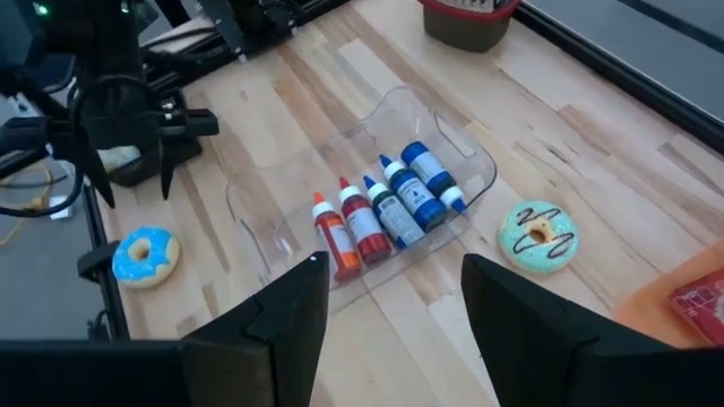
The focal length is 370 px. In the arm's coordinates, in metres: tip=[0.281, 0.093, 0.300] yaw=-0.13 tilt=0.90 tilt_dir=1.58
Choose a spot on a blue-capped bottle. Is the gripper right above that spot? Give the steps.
Blue-capped bottle: at (419, 158)
Where the gripper would land: (426, 374)
Error right in the picture ≈ 0.011 m
Error up in the picture ≈ 0.247 m
Picture right, in the arm's axes = (cos(yaw), sin(yaw)) = (cos(-0.13), sin(-0.13)) = (0.992, -0.130)
Picture up, in the arm's axes = (-sin(yaw), cos(yaw)) = (0.130, 0.992)
Move = error right * picture right + error up * picture up = 0.011 * (0.992, -0.130) + 0.247 * (0.130, 0.992) = (0.043, 0.244) m
Target = tip + move = (0.281, 0.093) + (0.043, 0.244) = (0.324, 0.337) m
Distance to move = sqrt(0.043^2 + 0.244^2) = 0.248 m
Lined up (within 0.02 m)? 0.248 >= 0.02, so no
